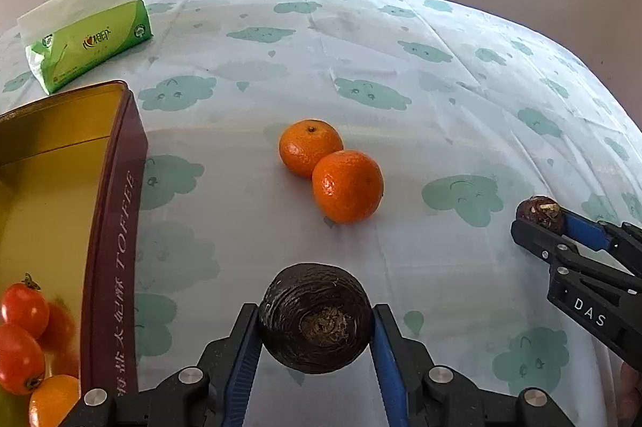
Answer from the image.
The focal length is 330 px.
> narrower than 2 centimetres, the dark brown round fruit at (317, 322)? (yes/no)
No
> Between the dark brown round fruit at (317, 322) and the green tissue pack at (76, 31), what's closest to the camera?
The dark brown round fruit is closer to the camera.
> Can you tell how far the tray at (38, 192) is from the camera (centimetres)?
17.3 centimetres or so.
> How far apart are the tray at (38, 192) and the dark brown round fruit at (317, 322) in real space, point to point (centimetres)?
Estimated: 22.1 centimetres.
